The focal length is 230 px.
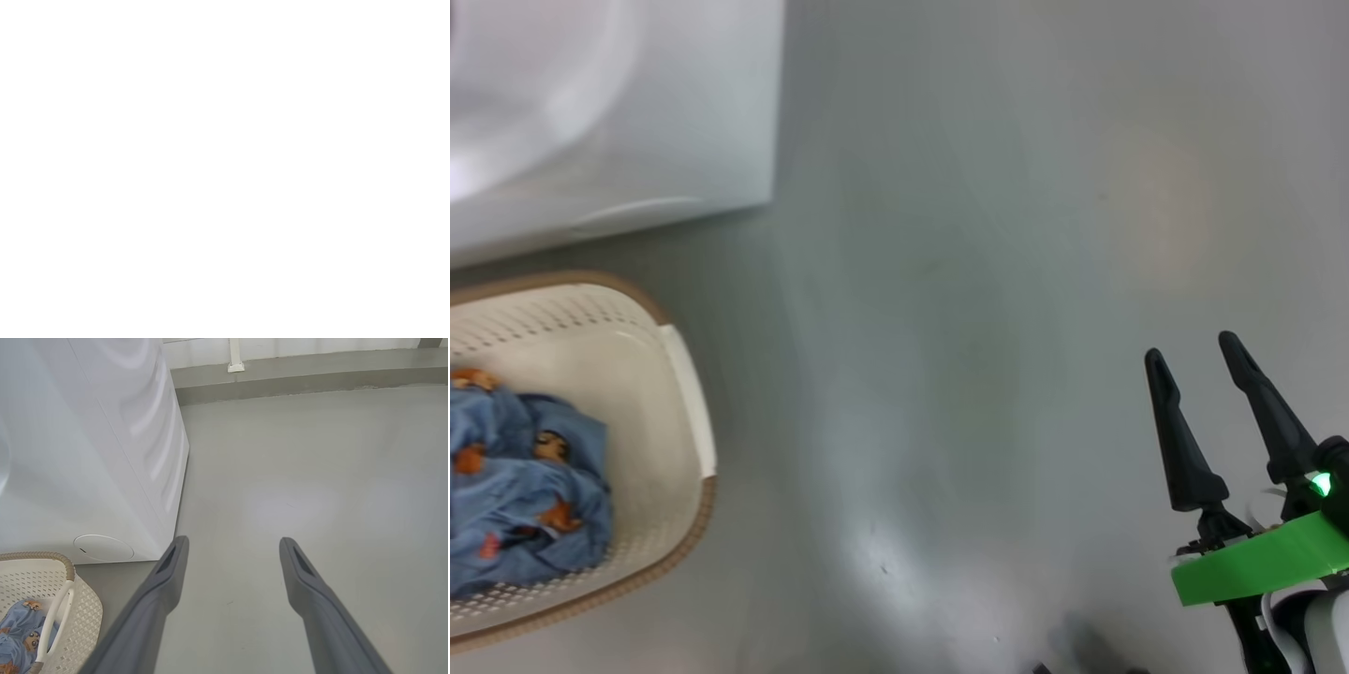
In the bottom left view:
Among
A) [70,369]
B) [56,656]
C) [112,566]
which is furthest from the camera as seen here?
[112,566]

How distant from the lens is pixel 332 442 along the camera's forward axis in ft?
2.26

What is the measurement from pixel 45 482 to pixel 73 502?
4.4 cm

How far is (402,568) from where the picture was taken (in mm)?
417

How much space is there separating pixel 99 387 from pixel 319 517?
0.47m

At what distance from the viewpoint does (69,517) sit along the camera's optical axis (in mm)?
359

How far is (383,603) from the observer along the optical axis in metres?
0.38

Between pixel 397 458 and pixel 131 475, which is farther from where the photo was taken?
pixel 397 458

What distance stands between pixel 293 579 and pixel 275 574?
0.38m

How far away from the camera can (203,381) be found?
0.93 m

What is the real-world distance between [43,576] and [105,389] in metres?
0.36

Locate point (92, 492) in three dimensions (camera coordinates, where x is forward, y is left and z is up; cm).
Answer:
(31.3, 17.9, 1.8)

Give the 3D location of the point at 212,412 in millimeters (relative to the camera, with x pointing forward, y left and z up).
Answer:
(915, 47, 371)

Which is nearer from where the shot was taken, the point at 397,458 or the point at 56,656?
the point at 56,656

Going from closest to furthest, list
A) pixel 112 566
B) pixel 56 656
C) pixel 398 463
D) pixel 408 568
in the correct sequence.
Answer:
pixel 56 656 < pixel 408 568 < pixel 112 566 < pixel 398 463

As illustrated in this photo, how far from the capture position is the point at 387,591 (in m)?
0.40

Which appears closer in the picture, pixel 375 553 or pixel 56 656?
pixel 56 656

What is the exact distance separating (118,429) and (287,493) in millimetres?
406

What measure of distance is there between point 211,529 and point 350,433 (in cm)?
53.4

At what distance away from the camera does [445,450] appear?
60.4 cm

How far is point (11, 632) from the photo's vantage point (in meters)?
0.38

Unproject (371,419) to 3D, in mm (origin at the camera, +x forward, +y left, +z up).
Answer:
(742, -479, 281)

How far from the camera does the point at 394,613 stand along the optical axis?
37.0 centimetres
